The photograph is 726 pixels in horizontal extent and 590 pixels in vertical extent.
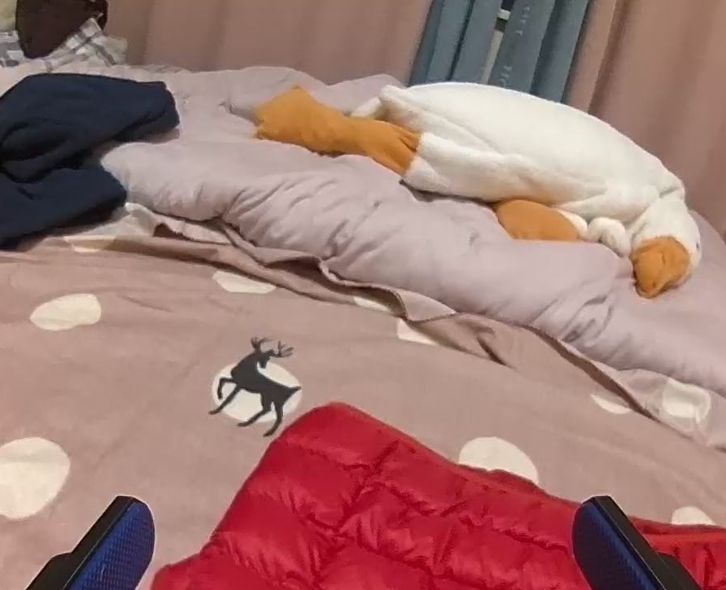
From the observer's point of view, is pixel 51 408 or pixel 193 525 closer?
pixel 193 525

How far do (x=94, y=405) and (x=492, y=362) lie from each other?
35.3cm

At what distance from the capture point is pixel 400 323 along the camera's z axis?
491 millimetres

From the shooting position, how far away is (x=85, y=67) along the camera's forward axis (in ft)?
3.086

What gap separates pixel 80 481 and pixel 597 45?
4.362 ft

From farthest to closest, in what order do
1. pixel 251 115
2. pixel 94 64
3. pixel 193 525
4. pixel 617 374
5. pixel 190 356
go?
pixel 94 64, pixel 251 115, pixel 617 374, pixel 190 356, pixel 193 525

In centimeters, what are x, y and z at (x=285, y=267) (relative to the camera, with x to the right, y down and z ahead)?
(-8.2, -3.0, 53.1)

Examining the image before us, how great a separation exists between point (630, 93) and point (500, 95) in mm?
651

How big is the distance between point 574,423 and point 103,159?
2.145ft

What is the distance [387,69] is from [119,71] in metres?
0.673

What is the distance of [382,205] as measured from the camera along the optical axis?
1.829 ft

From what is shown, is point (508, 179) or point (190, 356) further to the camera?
point (508, 179)

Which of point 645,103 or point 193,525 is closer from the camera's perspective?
point 193,525

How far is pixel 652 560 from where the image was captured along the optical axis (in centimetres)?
7.6

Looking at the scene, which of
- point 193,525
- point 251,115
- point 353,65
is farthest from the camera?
point 353,65

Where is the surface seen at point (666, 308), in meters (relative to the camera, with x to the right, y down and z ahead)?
(0.422, 0.008, 0.610)

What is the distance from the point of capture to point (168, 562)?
0.236 m

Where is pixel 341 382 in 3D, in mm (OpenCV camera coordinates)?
(-18, 71, 409)

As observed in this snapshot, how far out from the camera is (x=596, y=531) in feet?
0.303

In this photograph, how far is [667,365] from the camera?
497 mm

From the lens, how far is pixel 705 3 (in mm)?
926

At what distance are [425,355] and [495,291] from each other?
10.0 centimetres

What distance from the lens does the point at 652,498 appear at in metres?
0.358
